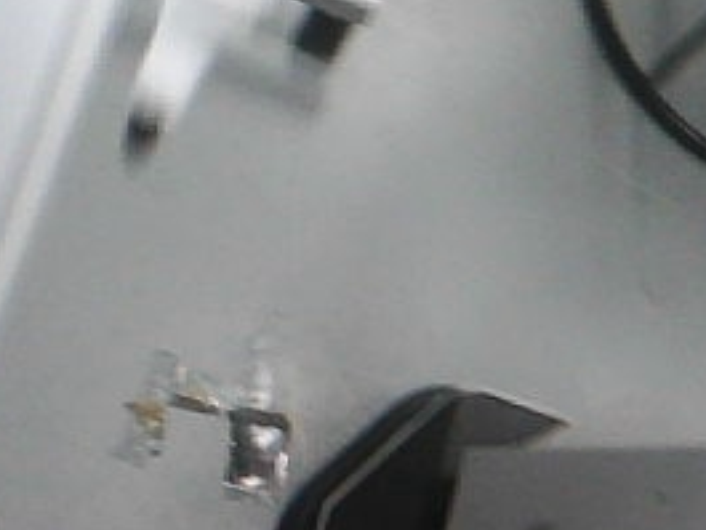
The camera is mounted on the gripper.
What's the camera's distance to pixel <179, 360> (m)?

The camera is 1.083 metres from pixel <179, 360>.

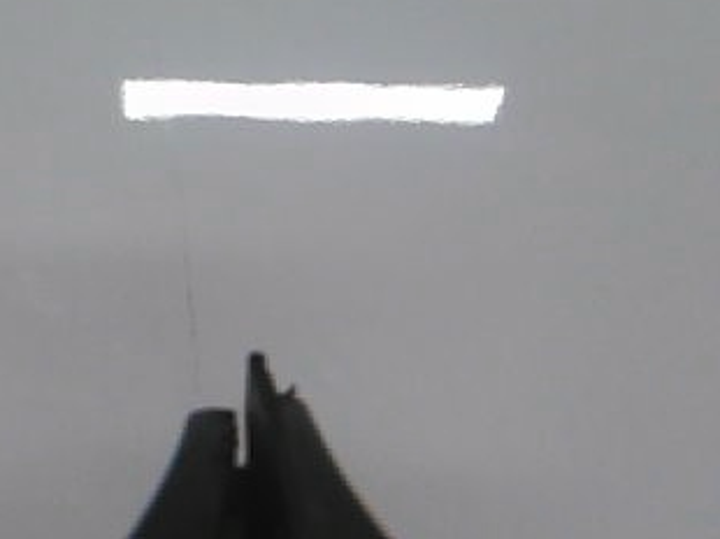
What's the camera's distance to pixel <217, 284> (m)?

The camera is 0.312 metres from pixel <217, 284>.

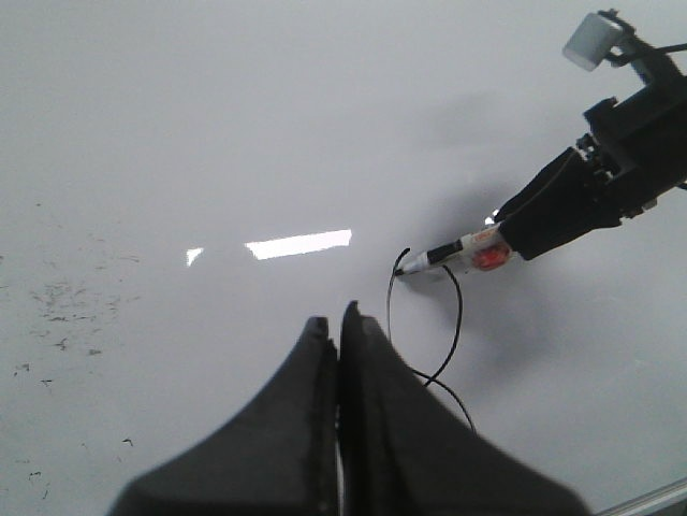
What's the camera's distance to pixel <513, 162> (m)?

The camera is 0.468 metres from pixel <513, 162>.

